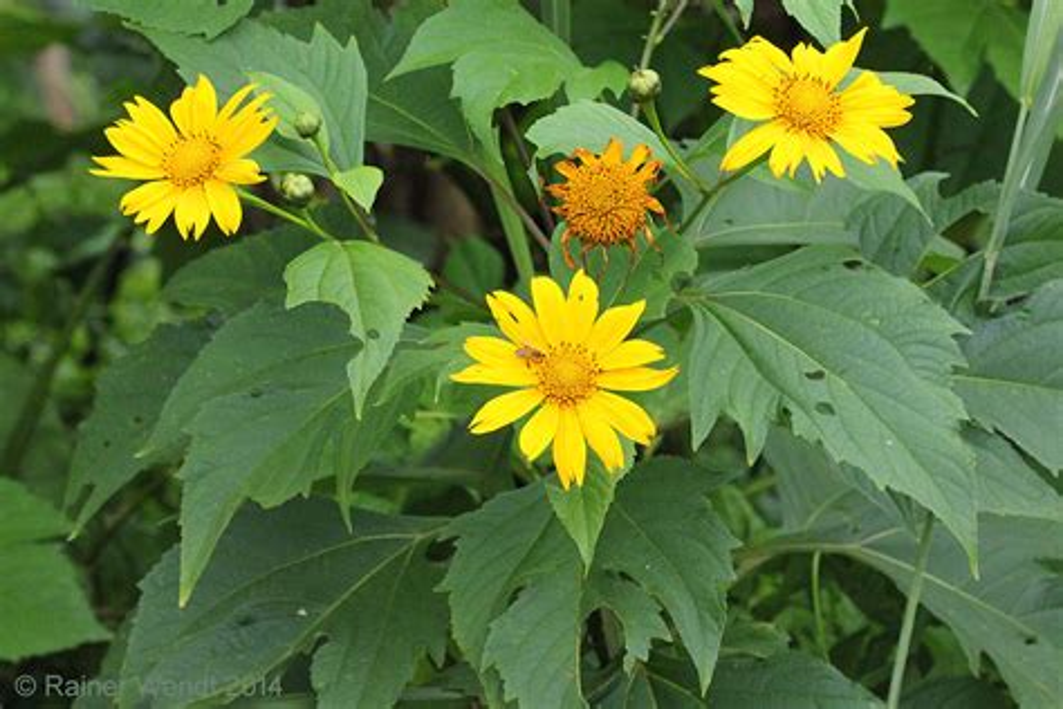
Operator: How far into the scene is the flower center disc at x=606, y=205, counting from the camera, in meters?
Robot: 0.989 meters.
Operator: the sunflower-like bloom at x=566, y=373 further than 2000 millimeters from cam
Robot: No.
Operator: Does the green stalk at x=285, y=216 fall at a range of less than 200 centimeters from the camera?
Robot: Yes.
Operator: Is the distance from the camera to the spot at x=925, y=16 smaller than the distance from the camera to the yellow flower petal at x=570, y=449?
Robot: No.
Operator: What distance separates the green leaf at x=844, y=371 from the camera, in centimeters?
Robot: 101.1 centimeters.
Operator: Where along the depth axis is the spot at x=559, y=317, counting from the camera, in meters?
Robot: 0.978 meters.
